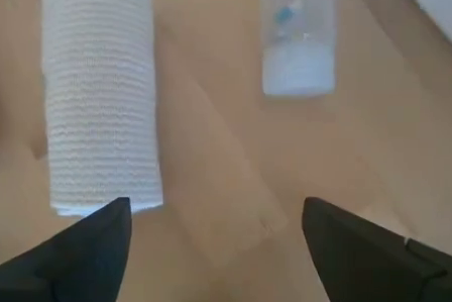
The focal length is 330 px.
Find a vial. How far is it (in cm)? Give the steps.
Position in the image: (300, 39)
Opposite edges: (262, 36), (336, 36)
Span in the image = 336 - 262 = 74 px
Real span ≈ 3.5 cm
Depth = focal length × real span / span in the image = 330 × 3.5 / 74 = 15.6 cm
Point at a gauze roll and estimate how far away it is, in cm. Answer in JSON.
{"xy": [98, 98], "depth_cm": 13.1}
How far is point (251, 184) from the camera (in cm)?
17.0
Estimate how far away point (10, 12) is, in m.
0.18
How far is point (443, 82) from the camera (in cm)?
16.4
